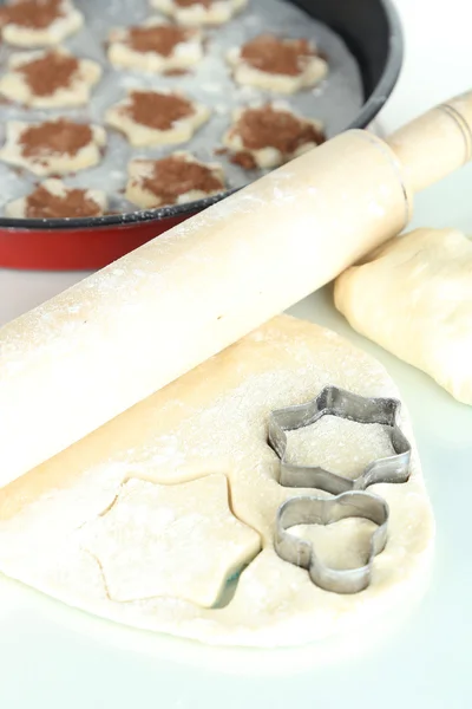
For the metal cookie cutter at <352, 412>, the width is 5.3cm.
The real-world length of the star-shaped dough cutout comes to approximately 6.2cm.
At full length, the unbaked cookie on tray at <157, 117> measures close to 5.0cm.
The distance from the camera to the star-shaped dough cutout comes out to 54.0cm.
